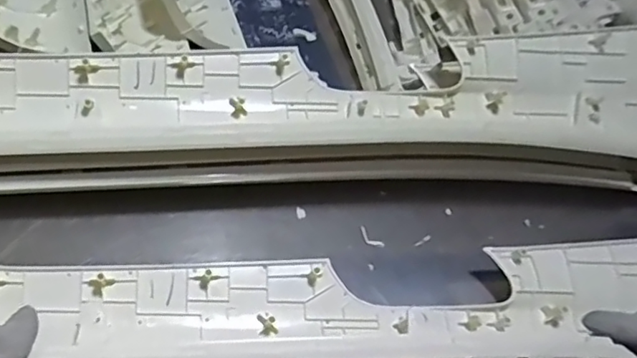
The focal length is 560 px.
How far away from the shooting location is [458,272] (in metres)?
0.556

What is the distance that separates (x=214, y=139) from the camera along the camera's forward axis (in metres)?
0.464

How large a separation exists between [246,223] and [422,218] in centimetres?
17.3

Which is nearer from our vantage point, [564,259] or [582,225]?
[564,259]

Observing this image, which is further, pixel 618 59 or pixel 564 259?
pixel 618 59

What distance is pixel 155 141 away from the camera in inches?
18.01

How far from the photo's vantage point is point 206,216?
20.24 inches

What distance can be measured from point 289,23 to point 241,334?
0.418 meters

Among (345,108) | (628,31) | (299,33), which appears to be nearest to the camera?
(345,108)

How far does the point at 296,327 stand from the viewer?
457mm

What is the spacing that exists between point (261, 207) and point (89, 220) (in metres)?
0.160

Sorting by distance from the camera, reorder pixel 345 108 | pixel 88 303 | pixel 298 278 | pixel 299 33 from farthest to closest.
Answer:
pixel 299 33 → pixel 345 108 → pixel 298 278 → pixel 88 303

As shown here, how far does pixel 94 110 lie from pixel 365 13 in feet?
1.164

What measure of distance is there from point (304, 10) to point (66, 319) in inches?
19.78

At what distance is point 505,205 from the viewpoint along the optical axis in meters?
0.601

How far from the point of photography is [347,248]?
1.744 feet

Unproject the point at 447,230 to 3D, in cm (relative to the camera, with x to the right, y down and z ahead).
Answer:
(11.9, 5.1, 57.8)

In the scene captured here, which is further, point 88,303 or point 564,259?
point 564,259

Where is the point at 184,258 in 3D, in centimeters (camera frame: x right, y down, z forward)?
(-12.0, 7.2, 48.9)

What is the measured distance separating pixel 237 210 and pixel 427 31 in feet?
1.156

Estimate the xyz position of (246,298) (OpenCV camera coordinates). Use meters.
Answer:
(-0.060, 0.098, 0.457)

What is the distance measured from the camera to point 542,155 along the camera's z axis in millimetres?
564

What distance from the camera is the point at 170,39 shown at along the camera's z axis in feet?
2.102
